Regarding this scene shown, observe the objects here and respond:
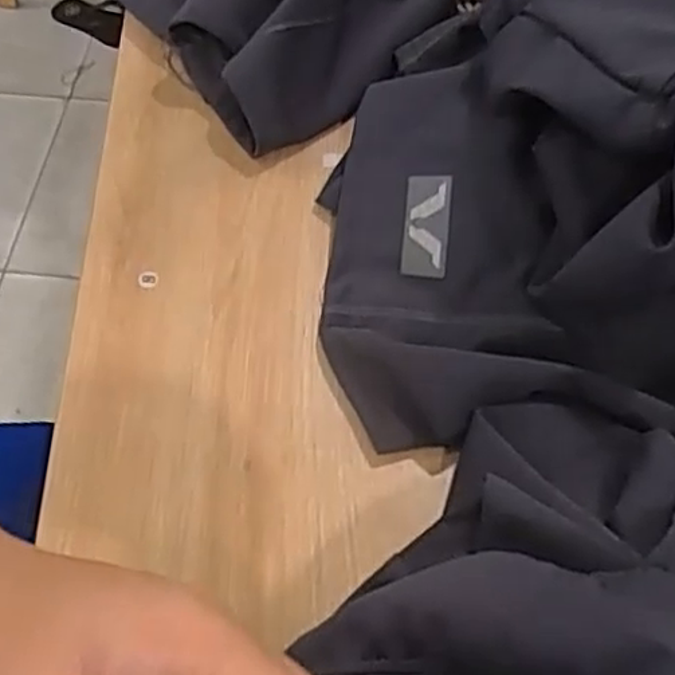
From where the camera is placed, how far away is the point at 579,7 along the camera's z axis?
0.416 meters

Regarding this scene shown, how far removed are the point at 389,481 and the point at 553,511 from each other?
0.086m

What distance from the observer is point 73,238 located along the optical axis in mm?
1410

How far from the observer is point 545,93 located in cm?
40.3

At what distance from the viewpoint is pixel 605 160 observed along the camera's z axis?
1.328 ft

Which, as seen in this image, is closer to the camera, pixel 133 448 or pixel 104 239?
pixel 133 448

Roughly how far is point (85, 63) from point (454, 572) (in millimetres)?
1528

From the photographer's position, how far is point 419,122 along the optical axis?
1.629 ft

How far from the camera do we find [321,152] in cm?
54.2

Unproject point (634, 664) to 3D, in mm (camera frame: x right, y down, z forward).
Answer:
(94, 101, 302)

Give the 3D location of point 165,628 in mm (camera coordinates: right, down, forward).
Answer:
(-42, 67, 217)

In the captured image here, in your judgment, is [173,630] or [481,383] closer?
[173,630]

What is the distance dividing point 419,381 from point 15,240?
1141 mm

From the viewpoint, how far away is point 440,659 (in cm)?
33.0

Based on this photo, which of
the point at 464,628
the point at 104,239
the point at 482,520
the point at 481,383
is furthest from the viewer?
the point at 104,239

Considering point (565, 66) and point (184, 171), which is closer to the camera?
point (565, 66)

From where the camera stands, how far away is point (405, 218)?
1.591 ft

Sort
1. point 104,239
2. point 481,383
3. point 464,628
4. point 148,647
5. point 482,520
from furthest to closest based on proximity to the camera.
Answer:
1. point 104,239
2. point 481,383
3. point 482,520
4. point 464,628
5. point 148,647

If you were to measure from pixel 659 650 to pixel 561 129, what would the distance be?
226mm

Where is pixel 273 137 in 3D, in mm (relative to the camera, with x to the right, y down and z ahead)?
(-42, -130, 530)

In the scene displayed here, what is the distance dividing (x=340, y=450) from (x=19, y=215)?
116.6 cm

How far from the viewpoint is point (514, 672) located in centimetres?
32.0

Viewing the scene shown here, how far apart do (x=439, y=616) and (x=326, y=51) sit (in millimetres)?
370
